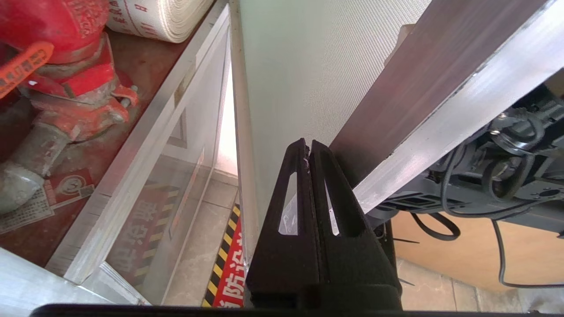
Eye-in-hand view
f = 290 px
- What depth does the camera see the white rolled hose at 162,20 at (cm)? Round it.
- Relative to the camera, the white rolled hose at 162,20 sits at a depth of 43 cm.
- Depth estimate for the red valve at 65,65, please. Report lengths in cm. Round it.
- The distance from the camera to the red valve at 65,65 is 29 cm.
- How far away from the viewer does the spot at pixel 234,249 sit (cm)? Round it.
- Along the camera's viewing axis, the spot at pixel 234,249 is 137 cm out.
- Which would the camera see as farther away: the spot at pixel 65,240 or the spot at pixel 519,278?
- In this photo, of the spot at pixel 65,240 and the spot at pixel 519,278, the more distant one is the spot at pixel 519,278.
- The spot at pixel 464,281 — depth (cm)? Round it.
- The z-distance from the camera to the spot at pixel 464,281 is 153 cm.
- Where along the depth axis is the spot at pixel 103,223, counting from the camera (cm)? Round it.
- From where the picture was taken, the spot at pixel 103,223 is about 33 cm away.
